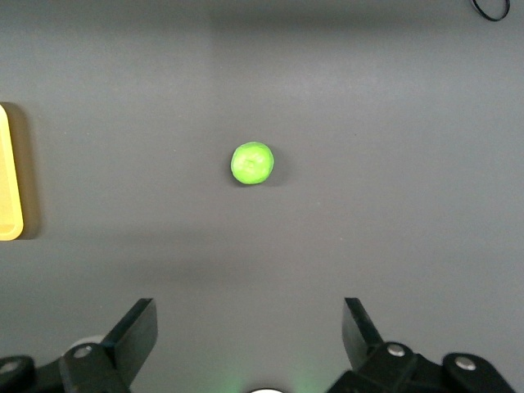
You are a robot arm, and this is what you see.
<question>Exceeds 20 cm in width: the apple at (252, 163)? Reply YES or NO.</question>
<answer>NO</answer>
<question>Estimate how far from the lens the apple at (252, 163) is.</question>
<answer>52.1 cm</answer>
